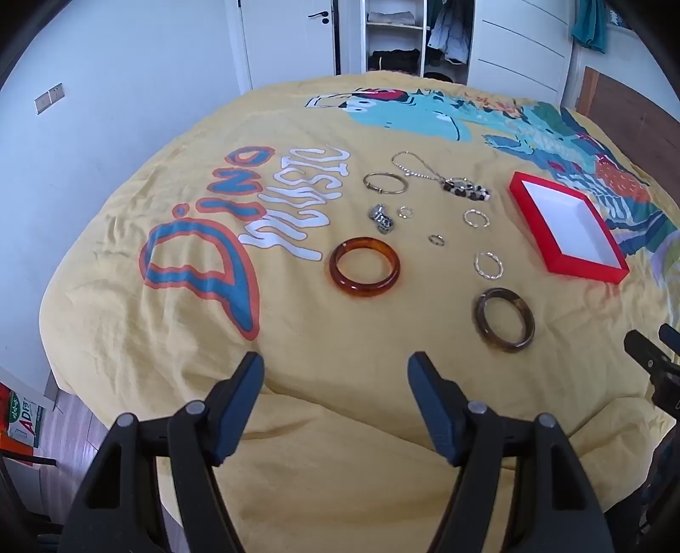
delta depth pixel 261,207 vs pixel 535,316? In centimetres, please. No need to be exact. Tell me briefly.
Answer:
10 centimetres more distance.
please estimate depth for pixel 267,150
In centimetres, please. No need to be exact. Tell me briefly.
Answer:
Somewhere near 45 centimetres.
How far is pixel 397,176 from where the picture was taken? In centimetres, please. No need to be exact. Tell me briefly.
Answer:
The camera is 40 centimetres from pixel 397,176.
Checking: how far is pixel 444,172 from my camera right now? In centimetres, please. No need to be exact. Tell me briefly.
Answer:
Approximately 40 centimetres.
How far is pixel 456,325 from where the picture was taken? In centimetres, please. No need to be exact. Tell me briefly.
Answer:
Close to 23 centimetres.
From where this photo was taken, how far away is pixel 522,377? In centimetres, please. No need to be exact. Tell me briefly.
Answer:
20 centimetres or so.
